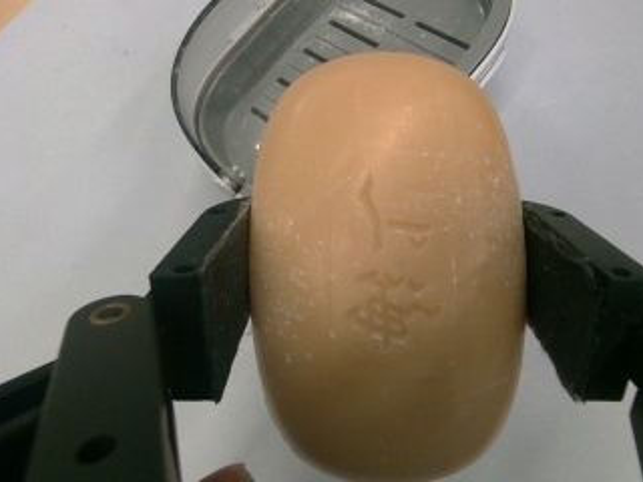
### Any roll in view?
no

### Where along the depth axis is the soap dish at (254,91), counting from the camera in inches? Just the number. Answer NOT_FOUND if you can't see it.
6.9

